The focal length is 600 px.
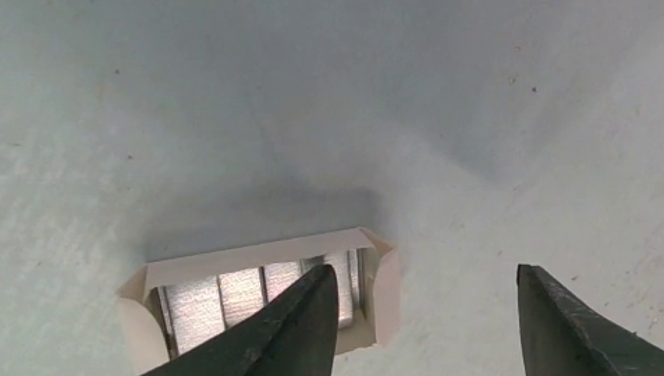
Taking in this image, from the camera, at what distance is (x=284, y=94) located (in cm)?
14.2

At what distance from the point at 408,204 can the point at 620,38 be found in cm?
7.4

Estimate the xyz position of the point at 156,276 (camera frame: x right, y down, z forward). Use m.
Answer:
(-0.041, 0.021, 0.149)

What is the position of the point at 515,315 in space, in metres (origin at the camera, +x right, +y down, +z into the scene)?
(0.061, 0.042, 0.191)

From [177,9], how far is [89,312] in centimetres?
7.6

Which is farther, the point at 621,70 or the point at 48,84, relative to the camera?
the point at 621,70

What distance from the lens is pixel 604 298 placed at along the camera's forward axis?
198 mm

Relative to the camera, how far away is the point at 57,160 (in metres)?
0.138

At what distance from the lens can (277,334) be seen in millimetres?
101

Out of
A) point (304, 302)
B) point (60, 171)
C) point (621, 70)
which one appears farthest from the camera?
point (621, 70)

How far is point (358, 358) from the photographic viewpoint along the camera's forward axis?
0.596 ft

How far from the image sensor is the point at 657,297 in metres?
0.205

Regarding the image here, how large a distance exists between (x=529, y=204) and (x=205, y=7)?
0.103 metres

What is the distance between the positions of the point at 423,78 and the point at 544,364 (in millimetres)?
76

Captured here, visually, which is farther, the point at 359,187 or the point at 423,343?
the point at 423,343

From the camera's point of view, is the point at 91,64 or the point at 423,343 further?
the point at 423,343

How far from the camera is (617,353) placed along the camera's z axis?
0.273ft

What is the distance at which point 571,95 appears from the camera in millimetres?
160

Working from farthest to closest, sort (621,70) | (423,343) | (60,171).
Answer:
(423,343) > (621,70) > (60,171)

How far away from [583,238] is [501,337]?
0.043 metres

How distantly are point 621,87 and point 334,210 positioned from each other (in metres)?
0.090

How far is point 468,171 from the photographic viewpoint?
163 mm

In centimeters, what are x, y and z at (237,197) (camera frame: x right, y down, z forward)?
(-2.2, 0.2, 15.1)
